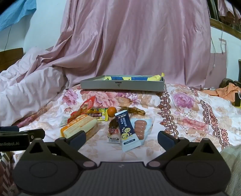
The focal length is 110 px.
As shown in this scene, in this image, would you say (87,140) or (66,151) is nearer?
(66,151)

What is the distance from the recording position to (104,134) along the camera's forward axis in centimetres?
30.4

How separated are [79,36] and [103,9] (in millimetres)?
249

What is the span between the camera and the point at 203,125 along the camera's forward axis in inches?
10.64

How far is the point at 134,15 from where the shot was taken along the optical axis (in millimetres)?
564

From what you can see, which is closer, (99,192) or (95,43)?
(99,192)

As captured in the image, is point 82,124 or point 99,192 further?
point 82,124

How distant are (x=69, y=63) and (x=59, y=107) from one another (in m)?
0.24

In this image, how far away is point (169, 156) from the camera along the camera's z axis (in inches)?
2.43

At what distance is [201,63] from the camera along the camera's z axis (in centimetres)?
56.3

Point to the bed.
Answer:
(188,120)

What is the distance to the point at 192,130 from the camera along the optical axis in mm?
275

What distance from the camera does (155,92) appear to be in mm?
404

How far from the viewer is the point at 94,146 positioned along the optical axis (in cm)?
26.4

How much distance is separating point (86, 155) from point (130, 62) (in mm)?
610

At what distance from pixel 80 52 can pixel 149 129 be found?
0.53 metres

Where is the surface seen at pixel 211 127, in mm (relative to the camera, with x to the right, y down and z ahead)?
(276, 72, 254)

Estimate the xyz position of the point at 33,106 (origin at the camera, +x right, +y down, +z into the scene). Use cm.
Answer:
(-37.2, 0.9, 36.0)
